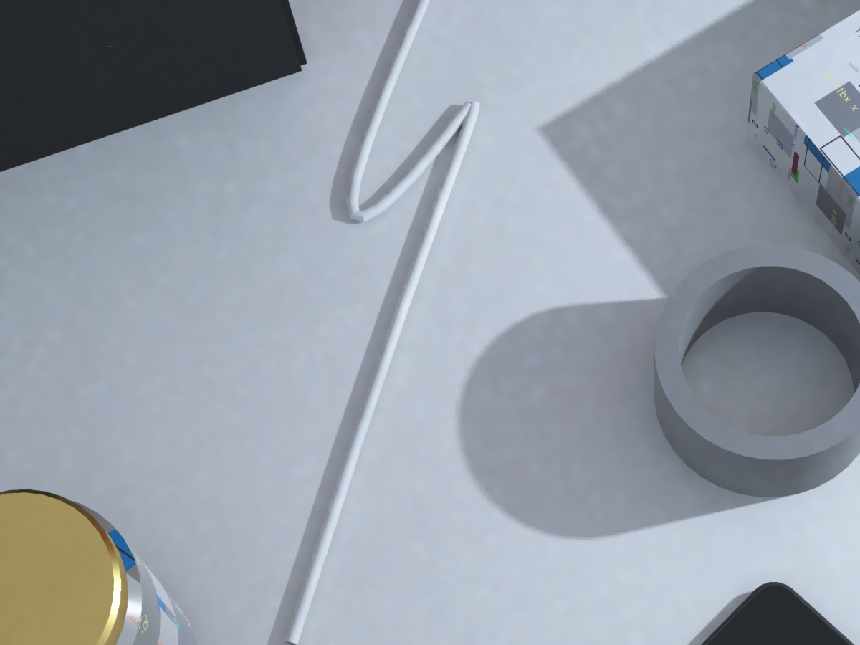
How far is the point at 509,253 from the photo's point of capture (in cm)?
88.7

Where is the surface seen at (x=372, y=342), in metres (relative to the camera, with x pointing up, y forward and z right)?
(-0.009, 0.876, -0.026)

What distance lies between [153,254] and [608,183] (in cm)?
21.2

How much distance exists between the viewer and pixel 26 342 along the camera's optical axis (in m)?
0.893

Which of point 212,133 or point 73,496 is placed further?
point 212,133

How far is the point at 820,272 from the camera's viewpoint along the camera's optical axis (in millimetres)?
816

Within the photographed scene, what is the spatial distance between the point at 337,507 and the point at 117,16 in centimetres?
23.4

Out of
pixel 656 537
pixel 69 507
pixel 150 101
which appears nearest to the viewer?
pixel 69 507

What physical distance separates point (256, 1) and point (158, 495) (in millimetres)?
224

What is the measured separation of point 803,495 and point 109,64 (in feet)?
1.186

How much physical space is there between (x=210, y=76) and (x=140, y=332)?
0.126 m

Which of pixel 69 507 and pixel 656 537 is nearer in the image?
pixel 69 507

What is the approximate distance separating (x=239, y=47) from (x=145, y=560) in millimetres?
239

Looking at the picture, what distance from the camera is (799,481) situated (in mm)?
814

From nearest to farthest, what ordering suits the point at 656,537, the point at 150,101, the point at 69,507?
the point at 69,507, the point at 656,537, the point at 150,101

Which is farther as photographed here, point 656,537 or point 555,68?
point 555,68

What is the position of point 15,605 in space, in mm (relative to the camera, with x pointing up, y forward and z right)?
(-103, 707, -150)

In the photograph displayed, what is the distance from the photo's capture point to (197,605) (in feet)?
2.741

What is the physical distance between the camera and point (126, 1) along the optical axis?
2.771ft

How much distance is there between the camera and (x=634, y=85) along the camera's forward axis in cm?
91.5

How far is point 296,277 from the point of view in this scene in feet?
2.929

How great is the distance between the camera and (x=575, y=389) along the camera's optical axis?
0.858 m

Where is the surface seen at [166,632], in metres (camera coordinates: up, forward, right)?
(-0.121, 0.762, -0.103)
